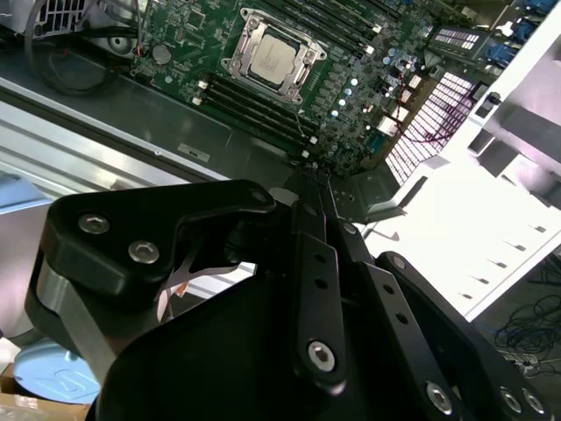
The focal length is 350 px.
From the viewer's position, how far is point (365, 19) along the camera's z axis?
0.360 m

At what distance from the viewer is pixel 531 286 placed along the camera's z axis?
1665 millimetres

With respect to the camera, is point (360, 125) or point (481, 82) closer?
point (481, 82)

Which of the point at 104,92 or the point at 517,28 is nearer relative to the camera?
the point at 517,28

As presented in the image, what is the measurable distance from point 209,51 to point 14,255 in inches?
10.89

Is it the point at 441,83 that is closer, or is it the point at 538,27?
the point at 538,27

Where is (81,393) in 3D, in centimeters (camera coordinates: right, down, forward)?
(-20.7, 19.3, 35.9)

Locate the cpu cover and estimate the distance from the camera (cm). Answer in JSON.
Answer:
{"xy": [308, 62], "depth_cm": 38.3}

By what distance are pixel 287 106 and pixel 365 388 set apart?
37.7 cm

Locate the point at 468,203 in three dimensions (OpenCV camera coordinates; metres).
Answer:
(0.274, -0.008, 0.499)

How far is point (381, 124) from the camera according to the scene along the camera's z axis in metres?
0.391

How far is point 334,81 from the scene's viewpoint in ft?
1.293

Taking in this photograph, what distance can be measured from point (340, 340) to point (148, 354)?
3.6 cm

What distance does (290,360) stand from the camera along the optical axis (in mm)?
62

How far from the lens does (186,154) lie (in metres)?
0.313

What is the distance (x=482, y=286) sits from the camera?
1.919 feet

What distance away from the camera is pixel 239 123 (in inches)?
16.69

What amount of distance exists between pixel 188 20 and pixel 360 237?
34.6 centimetres
